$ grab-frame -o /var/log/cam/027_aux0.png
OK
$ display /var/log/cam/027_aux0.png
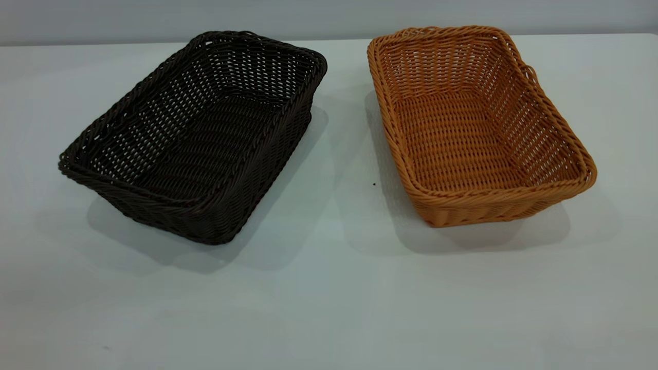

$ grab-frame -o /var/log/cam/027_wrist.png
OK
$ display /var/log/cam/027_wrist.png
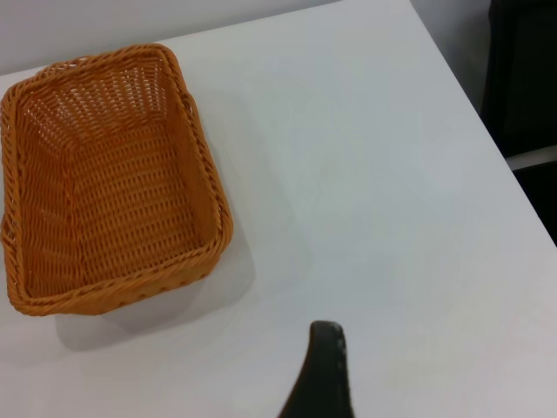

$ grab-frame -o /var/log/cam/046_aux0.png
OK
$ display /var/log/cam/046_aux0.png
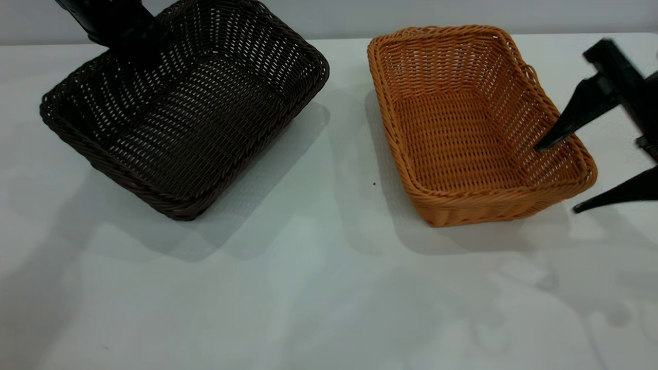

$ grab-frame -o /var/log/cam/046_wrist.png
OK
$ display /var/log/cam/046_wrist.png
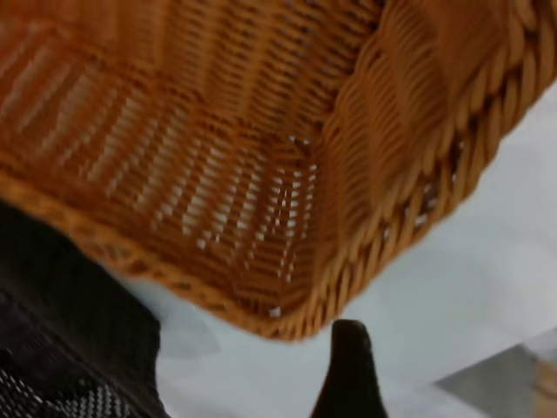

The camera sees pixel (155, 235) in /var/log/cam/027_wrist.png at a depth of 0.568 metres.
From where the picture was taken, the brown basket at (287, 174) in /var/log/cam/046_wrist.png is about 0.279 metres away.
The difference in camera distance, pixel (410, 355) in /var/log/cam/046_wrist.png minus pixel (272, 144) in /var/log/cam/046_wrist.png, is 0.085 metres.
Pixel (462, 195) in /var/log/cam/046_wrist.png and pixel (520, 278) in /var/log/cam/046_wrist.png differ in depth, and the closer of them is pixel (462, 195) in /var/log/cam/046_wrist.png.
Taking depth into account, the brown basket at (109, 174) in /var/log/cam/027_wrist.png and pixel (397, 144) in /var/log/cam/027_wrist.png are 0.336 metres apart.
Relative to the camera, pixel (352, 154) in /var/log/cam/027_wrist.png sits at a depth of 0.608 metres.
